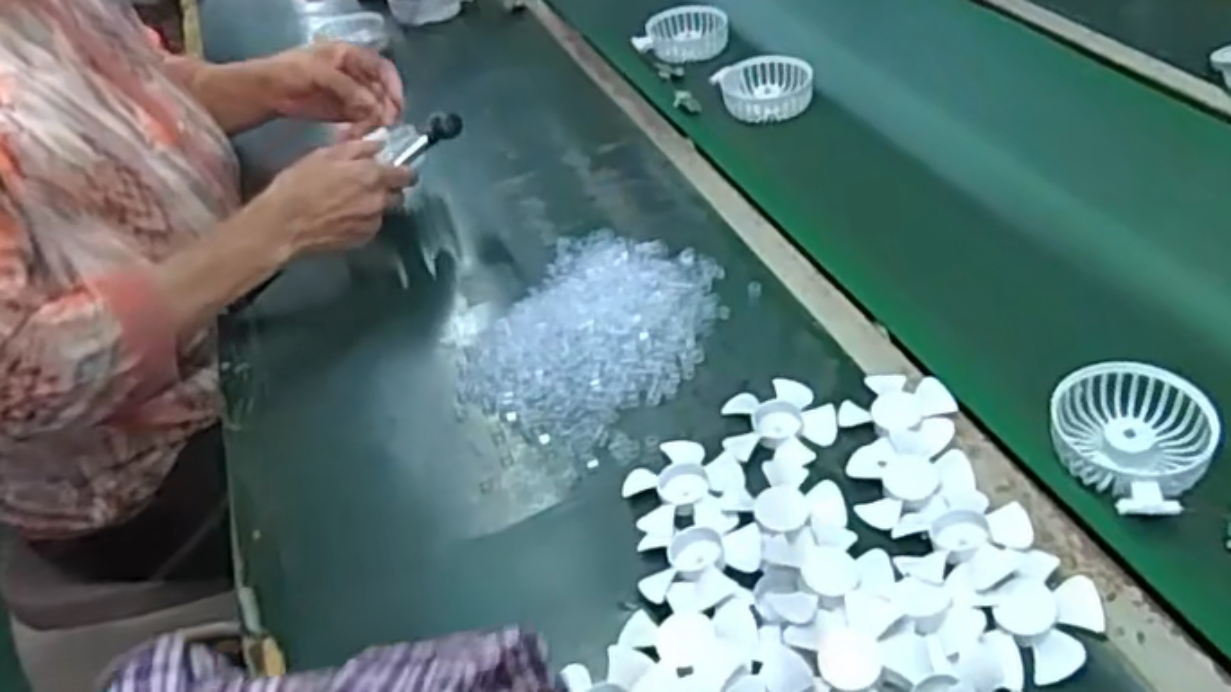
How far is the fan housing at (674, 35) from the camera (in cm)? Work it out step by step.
Edges: (631, 43), (729, 25)
True span ≈ 11.2 cm
Span in the image = √((729 − 631)² + (43 − 25)²) = 100 px
Focal length ≈ 1000 px
Depth = focal length × true span ÷ span in the image = 1000 × 11.2 ÷ 100 = 112.0 cm
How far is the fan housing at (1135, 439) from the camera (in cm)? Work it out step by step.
Edges: (1050, 433), (1223, 433)
True span ≈ 10.1 cm
Span in the image = 1223 − 1050 = 173 px
Depth = focal length × true span ÷ span in the image = 1000 × 10.1 ÷ 173 = 58.4 cm
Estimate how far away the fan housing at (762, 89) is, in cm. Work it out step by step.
Edges: (710, 80), (814, 80)
True span ≈ 10.3 cm
Span in the image = 814 − 710 = 104 px
Depth = focal length × true span ÷ span in the image = 1000 × 10.3 ÷ 104 = 99.0 cm
